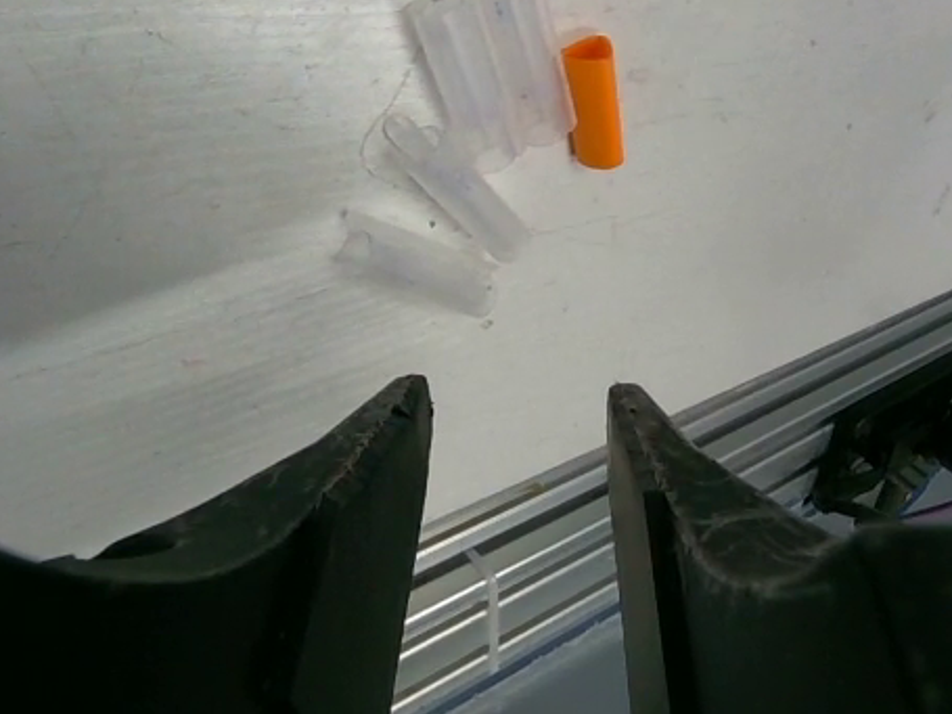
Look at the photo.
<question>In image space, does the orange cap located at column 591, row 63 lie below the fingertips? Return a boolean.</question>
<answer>false</answer>
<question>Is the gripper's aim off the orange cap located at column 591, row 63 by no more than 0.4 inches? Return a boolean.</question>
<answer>false</answer>
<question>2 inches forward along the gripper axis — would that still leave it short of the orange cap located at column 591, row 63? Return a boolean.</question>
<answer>true</answer>
